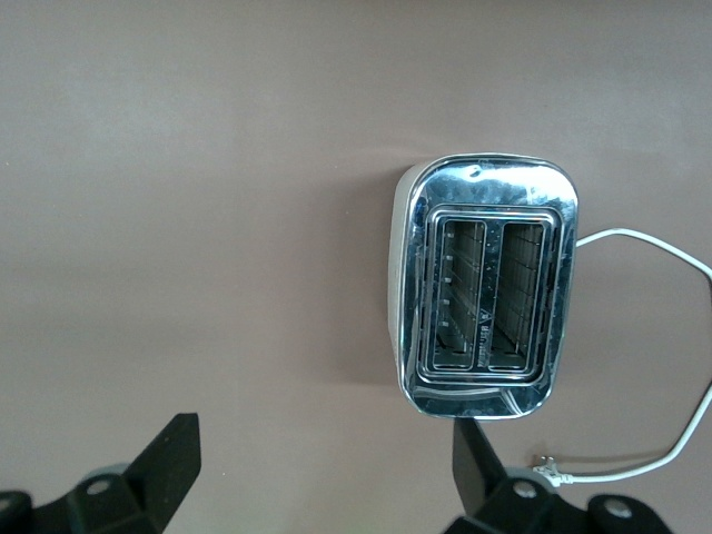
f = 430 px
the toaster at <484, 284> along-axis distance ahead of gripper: 22.7 cm
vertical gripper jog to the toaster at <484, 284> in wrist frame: 2.0 cm up
